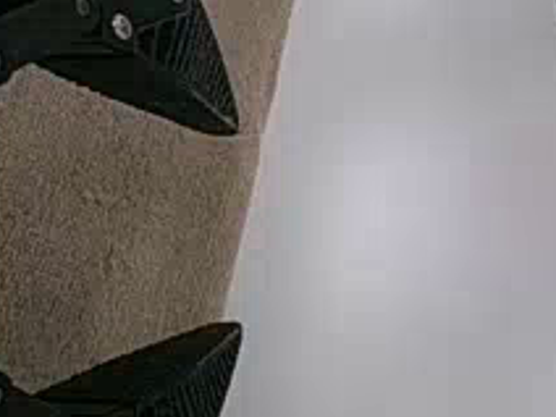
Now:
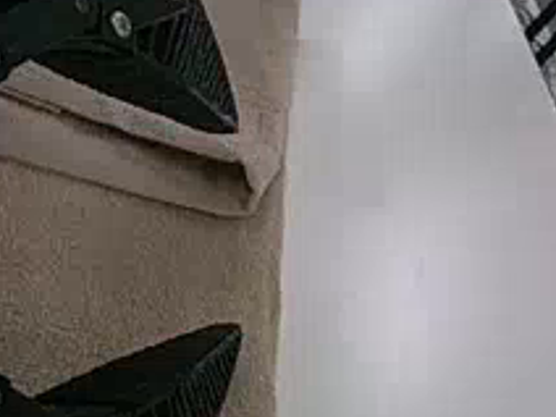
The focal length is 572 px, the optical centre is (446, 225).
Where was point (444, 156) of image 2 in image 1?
[447, 27]
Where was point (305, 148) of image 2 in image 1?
out of view
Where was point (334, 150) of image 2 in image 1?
out of view
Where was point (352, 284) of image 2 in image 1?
[340, 98]
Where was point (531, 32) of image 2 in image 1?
out of view
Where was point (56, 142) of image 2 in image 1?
out of view
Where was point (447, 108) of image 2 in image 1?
out of view
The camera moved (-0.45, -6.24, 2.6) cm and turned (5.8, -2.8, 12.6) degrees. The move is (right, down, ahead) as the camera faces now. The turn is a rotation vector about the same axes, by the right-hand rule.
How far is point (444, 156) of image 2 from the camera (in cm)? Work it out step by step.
Match in image 1: (447, 27)
Lens distortion: small
Corrected for the turn = (447, 27) rotated by (-5.8, 2.8, -12.6) degrees = (439, 91)
Disparity in y = 91 - 156 = -65 px
Pixels from centre = 91 - 225 = -134 px
Depth = (focal length * move down - pixels from centre * move ahead) / disparity = (572 * (-6.24) - (-134) * 2.6) / (-65) = (-3569.28 - (-348.4)) / (-65) = -3220.88 / (-65) = 49.6 cm
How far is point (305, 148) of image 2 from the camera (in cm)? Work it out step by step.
Match in image 1: out of view, so can't triangulate
Depth by eye ≈ 37.5 cm
